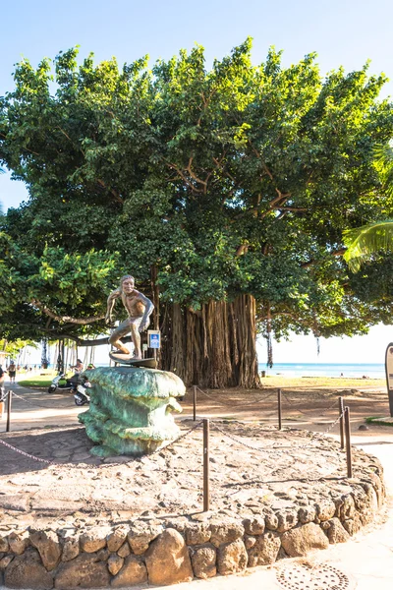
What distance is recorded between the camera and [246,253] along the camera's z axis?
14.4 metres

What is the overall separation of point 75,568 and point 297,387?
1721cm

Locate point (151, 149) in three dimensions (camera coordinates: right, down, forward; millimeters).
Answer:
(-1322, -4285, 12727)

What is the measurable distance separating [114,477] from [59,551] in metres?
1.38

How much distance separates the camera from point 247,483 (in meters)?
4.57

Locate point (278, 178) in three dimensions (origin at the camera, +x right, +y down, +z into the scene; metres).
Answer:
(2.60, -3.69, 13.64)

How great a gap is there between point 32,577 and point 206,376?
1257 cm

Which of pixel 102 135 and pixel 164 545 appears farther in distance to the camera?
pixel 102 135

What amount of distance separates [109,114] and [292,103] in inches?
217

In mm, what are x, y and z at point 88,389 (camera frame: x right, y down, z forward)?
(-1554, 1370, 6219)

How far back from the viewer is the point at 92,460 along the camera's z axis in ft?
16.9

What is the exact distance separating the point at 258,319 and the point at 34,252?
12700 mm

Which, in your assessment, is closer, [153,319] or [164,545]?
[164,545]

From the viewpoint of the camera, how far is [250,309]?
16.7 metres

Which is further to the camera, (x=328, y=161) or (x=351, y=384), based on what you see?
(x=351, y=384)

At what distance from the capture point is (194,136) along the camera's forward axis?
38.6 ft

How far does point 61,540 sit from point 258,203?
13.0 m

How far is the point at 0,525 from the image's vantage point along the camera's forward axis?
3.52 meters

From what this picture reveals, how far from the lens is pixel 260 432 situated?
23.9 ft

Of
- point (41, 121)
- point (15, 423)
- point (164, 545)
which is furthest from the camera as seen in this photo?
point (41, 121)

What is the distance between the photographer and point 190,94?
11.8 m

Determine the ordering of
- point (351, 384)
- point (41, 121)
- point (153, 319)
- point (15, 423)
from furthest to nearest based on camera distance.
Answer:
1. point (351, 384)
2. point (153, 319)
3. point (41, 121)
4. point (15, 423)

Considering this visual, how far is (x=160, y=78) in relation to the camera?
51.0 ft
